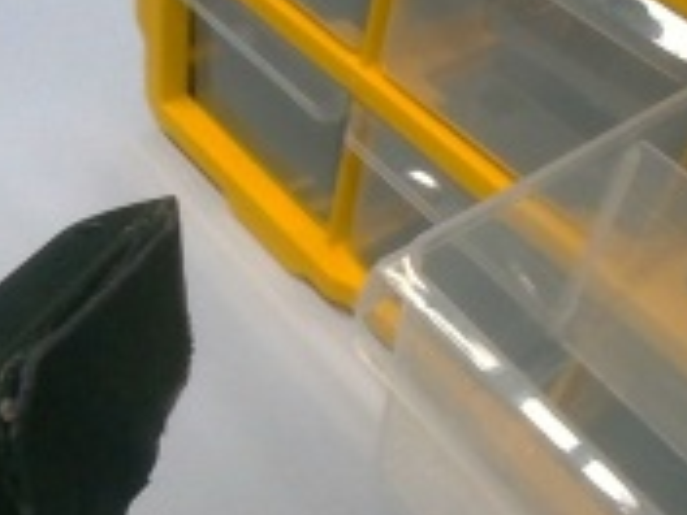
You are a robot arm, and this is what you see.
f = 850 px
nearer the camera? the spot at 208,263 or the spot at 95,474 spot at 95,474
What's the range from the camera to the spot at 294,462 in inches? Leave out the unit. 13.1
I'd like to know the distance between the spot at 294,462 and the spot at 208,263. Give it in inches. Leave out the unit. 4.2
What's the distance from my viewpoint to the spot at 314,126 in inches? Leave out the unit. 13.9
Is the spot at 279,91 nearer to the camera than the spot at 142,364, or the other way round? spot at 142,364
